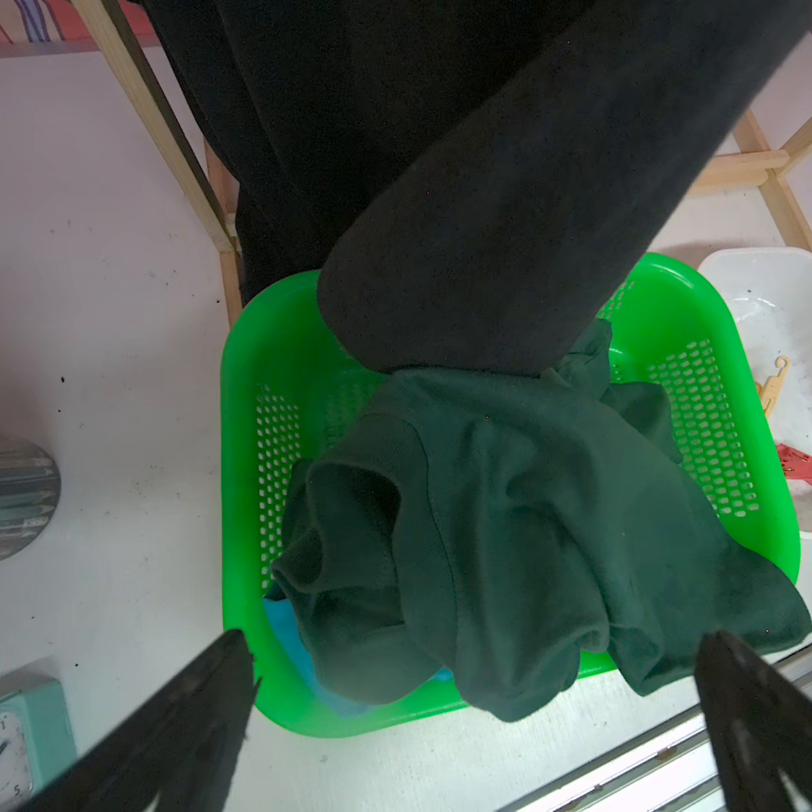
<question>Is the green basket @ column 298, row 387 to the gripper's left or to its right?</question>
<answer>left</answer>
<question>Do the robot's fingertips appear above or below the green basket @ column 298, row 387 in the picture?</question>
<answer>below</answer>
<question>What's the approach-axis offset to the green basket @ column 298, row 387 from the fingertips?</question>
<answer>around 262 mm</answer>
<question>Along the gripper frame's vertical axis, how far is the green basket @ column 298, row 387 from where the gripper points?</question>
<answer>down by 66 mm</answer>
